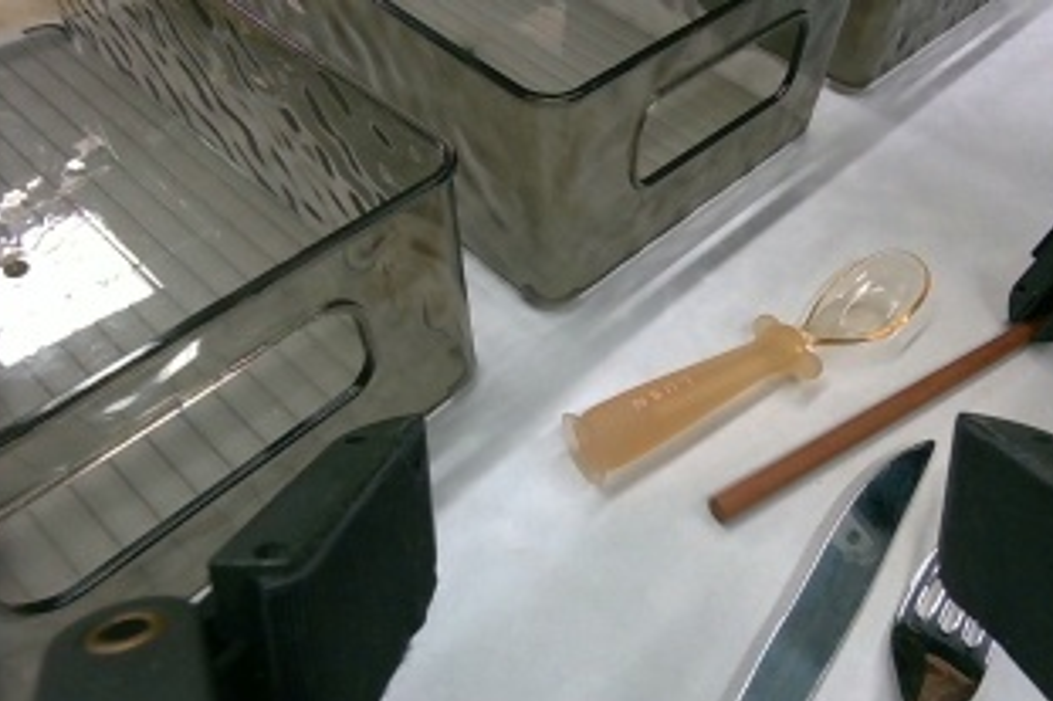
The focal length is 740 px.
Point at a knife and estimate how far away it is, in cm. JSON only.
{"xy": [800, 648], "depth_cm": 18.0}
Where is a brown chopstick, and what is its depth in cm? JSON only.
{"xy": [756, 485], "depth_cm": 20.3}
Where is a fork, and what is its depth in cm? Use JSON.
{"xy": [942, 645], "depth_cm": 18.3}
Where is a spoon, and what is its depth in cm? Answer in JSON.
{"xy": [875, 289], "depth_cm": 24.9}
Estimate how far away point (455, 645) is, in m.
0.175
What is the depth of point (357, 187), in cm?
20.0
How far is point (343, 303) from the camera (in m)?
0.154
